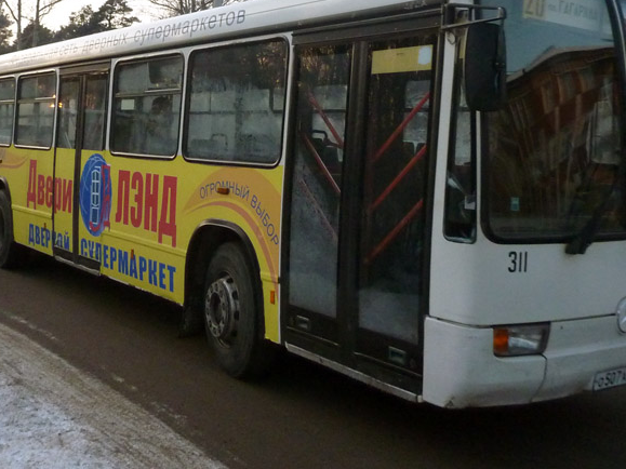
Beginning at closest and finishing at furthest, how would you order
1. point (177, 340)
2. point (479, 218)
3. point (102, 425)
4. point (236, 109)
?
point (479, 218) → point (102, 425) → point (236, 109) → point (177, 340)

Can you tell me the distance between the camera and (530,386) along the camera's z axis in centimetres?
452

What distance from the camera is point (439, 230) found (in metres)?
4.48

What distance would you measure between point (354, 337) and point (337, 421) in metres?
0.87

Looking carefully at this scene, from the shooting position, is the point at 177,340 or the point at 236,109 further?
the point at 177,340

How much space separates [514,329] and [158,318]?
16.2 ft

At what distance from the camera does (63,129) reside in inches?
361

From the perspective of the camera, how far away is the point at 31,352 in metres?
6.87

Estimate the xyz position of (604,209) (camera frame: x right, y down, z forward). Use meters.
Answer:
(1.66, -0.15, 4.80)

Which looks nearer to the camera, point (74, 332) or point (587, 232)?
point (587, 232)

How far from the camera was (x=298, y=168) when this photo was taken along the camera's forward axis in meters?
5.67

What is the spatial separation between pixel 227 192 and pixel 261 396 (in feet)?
5.09

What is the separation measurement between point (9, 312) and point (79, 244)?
1008 mm

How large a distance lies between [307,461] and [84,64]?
5.52 metres

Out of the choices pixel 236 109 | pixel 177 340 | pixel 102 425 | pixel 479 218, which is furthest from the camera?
pixel 177 340

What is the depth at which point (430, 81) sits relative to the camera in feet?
15.2

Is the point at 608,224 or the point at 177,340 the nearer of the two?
the point at 608,224

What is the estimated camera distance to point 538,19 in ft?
15.0

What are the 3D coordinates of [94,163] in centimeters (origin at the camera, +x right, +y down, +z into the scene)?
(-226, -73, 846)

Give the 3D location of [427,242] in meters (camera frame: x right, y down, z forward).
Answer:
(0.62, 0.04, 4.57)

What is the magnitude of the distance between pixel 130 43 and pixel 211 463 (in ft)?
15.0

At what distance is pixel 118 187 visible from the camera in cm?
806

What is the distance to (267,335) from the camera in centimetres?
599
